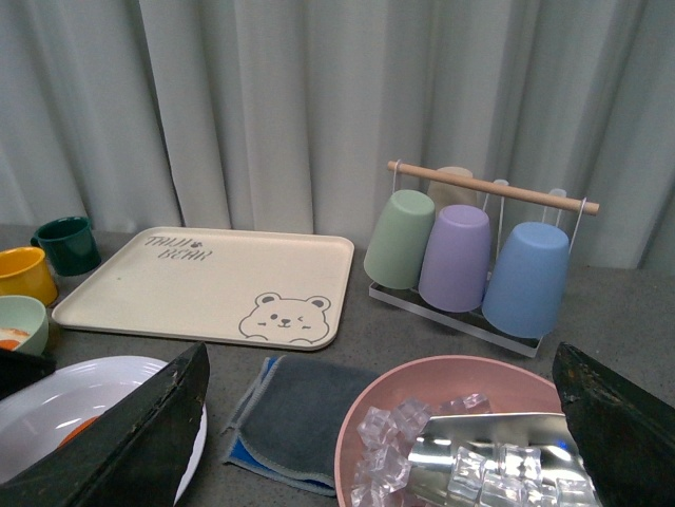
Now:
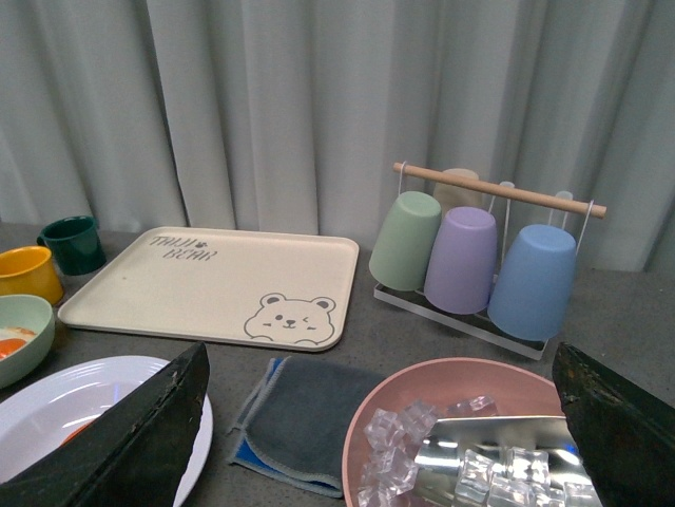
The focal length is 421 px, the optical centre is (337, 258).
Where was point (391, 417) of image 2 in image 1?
[385, 415]
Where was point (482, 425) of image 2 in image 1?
[475, 422]
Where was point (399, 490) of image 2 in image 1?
[392, 488]
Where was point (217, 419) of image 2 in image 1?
[211, 419]
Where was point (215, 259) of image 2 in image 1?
[210, 259]
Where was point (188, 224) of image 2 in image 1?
[183, 224]
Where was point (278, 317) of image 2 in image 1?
[273, 316]
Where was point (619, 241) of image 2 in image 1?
[614, 238]
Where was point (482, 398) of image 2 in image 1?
[476, 396]
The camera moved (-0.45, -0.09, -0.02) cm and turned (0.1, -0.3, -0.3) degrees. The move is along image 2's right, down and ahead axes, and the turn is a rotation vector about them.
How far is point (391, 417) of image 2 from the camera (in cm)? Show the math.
Match in image 1: (385, 415)
Lens distortion: small
Corrected for the turn = (385, 415) rotated by (-0.1, 0.3, 0.3) degrees = (386, 416)
Parallax in x = 386 - 391 = -5 px, too small to triangulate
Depth ≈ 32.7 cm
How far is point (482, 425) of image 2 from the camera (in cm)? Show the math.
Match in image 1: (475, 422)
Lens distortion: small
Corrected for the turn = (475, 422) rotated by (-0.1, 0.3, 0.3) degrees = (477, 424)
Parallax in x = 477 - 482 = -5 px, too small to triangulate
Depth ≈ 30.8 cm
